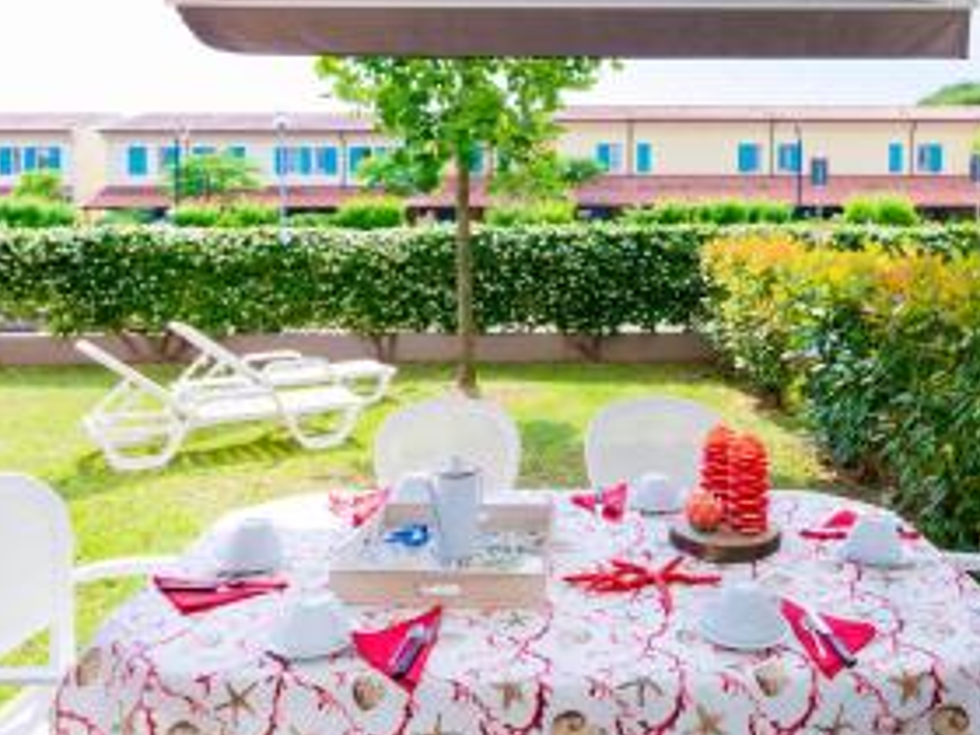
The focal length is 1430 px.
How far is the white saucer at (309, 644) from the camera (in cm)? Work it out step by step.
Edges: (269, 642), (351, 642)
Physical size ≈ 12.0 cm
Apparent size = 351 − 269 = 82 px
Distance from the camera = focal length × physical size / apparent size = 1430 × 12.0 / 82 = 209.3 cm
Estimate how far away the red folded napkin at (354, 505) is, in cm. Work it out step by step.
Edges: (328, 503), (386, 501)
Physical size ≈ 12.9 cm
Apparent size = √((386 − 328)² + (503 − 501)²) = 58 px
Distance from the camera = focal length × physical size / apparent size = 1430 × 12.9 / 58 = 318.1 cm
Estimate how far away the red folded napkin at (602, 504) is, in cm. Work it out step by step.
Edges: (570, 501), (627, 488)
Physical size ≈ 13.3 cm
Apparent size = √((627 − 570)² + (501 − 488)²) = 58 px
Distance from the camera = focal length × physical size / apparent size = 1430 × 13.3 / 58 = 327.9 cm
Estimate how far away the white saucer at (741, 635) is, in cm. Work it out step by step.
Edges: (698, 634), (785, 635)
Physical size ≈ 13.0 cm
Apparent size = √((785 − 698)² + (635 − 634)²) = 87 px
Distance from the camera = focal length × physical size / apparent size = 1430 × 13.0 / 87 = 213.7 cm
